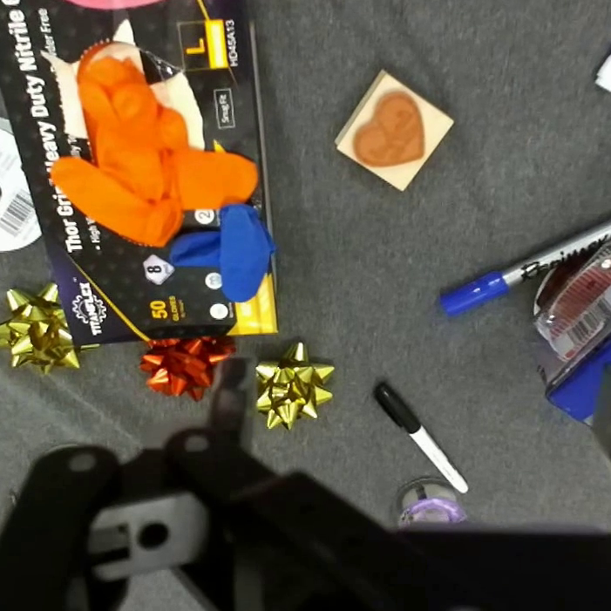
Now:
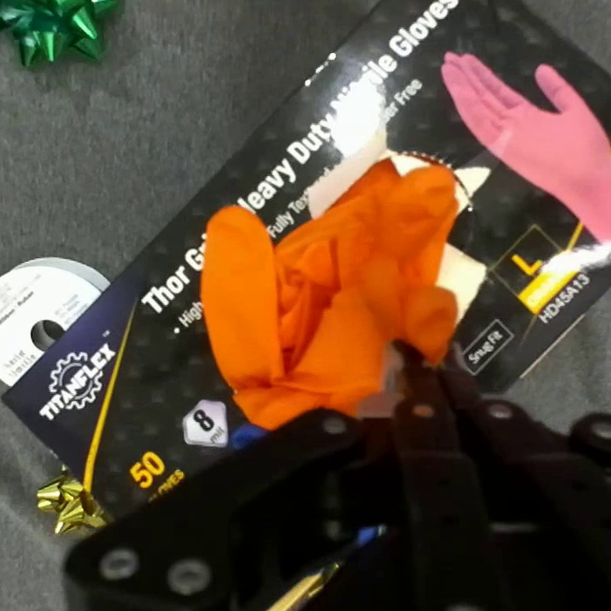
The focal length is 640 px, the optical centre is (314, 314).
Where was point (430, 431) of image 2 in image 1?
on the gripper
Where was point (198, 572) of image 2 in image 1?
on the gripper
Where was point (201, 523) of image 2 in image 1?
on the gripper
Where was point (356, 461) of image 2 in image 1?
on the gripper
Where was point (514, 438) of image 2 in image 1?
on the gripper
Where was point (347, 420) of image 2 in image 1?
on the gripper
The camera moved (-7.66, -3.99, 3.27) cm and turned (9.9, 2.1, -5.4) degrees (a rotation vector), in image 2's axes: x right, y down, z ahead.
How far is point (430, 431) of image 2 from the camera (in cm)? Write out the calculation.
Match in image 1: it moves with the camera, so can't triangulate
Depth ≈ 12.0 cm
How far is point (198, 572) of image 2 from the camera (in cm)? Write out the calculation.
Match in image 1: it moves with the camera, so can't triangulate
Depth ≈ 8.7 cm
